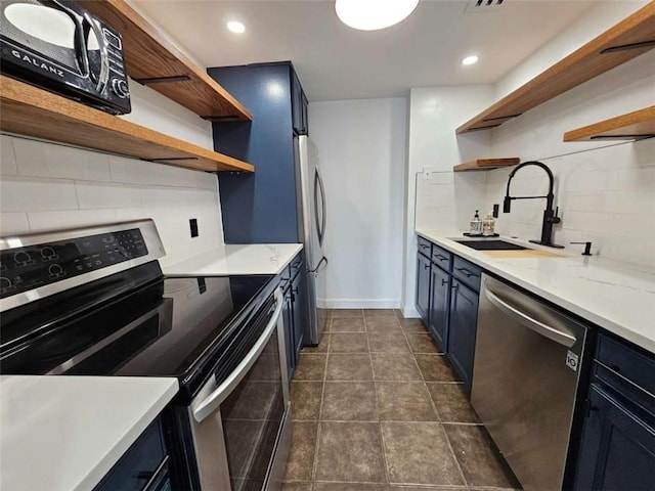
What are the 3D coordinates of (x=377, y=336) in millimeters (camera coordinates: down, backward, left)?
(854, -2613, -468)

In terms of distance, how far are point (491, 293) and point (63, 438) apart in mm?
1517

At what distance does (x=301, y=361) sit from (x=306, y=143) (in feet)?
5.69

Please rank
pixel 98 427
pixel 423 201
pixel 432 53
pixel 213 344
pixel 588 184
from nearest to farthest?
pixel 98 427, pixel 213 344, pixel 588 184, pixel 432 53, pixel 423 201

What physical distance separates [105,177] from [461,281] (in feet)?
6.39

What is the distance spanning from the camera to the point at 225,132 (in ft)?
7.16

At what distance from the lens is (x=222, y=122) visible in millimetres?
2146

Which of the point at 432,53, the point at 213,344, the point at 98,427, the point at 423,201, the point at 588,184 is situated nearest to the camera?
the point at 98,427

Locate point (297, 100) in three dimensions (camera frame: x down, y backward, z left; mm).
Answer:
(-1173, -2244, 245)

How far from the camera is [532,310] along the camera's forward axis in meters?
1.07

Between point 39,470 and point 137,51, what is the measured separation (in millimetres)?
1392

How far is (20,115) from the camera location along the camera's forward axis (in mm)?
673

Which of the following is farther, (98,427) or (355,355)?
(355,355)

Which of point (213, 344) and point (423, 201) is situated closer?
point (213, 344)

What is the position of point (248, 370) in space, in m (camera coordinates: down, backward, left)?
(0.39, -0.85, 0.24)

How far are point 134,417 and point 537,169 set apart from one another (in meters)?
2.55

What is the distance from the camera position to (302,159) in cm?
211

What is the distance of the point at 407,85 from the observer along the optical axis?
8.34ft

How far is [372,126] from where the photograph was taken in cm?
292

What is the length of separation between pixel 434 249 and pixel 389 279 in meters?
1.00

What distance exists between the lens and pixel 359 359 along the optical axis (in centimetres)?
225

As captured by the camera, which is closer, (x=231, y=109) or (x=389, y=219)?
(x=231, y=109)

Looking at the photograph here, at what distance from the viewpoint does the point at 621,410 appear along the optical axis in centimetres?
75
